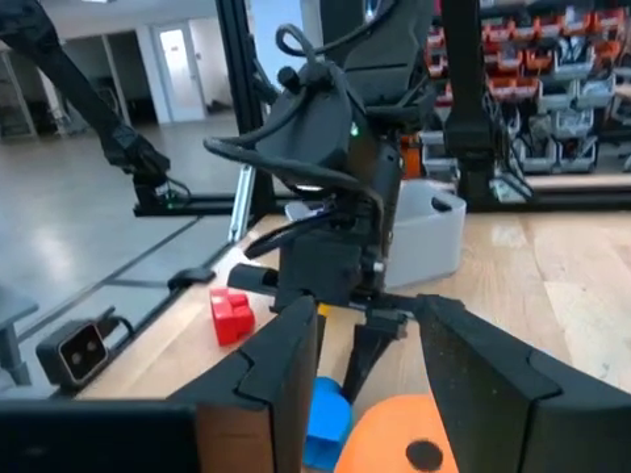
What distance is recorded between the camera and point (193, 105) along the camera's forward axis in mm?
5240

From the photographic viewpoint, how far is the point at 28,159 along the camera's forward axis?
5.122m

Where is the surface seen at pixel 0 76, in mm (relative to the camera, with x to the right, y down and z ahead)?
(-3657, -1857, 4972)

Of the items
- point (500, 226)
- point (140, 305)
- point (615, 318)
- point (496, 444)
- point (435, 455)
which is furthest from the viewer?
point (140, 305)

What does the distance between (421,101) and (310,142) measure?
4.31 inches

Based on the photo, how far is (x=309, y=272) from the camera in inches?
10.84

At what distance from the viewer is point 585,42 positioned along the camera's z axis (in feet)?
5.874

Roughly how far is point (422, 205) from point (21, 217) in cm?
430.4

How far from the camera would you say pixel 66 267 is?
8.915ft

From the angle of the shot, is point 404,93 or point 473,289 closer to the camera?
point 404,93

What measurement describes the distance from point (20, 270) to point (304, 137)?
123.80 inches

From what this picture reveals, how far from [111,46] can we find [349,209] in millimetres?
5698

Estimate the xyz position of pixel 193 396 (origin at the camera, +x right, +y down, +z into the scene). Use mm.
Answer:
(-17, 22, 58)

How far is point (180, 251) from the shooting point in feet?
9.058

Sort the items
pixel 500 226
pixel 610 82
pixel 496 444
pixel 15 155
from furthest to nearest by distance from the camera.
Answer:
1. pixel 15 155
2. pixel 610 82
3. pixel 500 226
4. pixel 496 444

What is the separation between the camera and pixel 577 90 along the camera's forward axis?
1.865m

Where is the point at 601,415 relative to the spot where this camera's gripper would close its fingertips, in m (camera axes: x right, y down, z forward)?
(0.017, 0.000, -0.065)

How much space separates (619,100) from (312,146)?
2.419 m

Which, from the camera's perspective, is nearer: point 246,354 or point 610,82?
point 246,354

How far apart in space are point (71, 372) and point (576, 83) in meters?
2.182

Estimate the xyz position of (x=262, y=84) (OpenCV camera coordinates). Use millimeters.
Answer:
(-84, -241, 676)

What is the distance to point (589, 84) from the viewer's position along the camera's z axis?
1.843 metres

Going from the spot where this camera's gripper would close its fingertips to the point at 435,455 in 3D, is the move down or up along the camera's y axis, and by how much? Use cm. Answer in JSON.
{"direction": "down", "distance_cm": 8.1}

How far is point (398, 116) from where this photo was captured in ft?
1.010

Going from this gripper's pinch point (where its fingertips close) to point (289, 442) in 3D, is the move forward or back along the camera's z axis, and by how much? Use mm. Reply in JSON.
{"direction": "back", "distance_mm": 38}

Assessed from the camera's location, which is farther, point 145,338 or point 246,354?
point 145,338

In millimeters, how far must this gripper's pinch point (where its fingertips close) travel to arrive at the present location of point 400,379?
269
